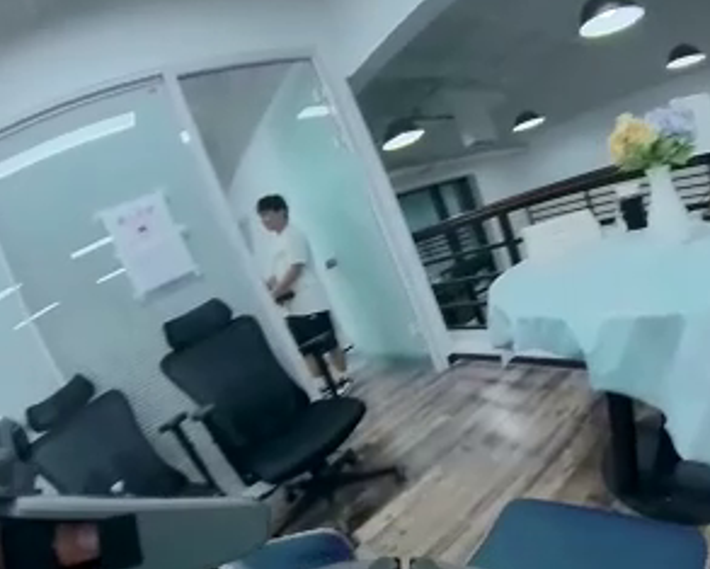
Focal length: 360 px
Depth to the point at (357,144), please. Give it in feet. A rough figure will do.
8
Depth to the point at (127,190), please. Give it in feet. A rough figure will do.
6
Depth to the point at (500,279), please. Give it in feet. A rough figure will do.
3
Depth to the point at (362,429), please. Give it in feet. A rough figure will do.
7
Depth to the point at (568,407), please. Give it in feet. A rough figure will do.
5
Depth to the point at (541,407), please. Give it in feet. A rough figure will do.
5
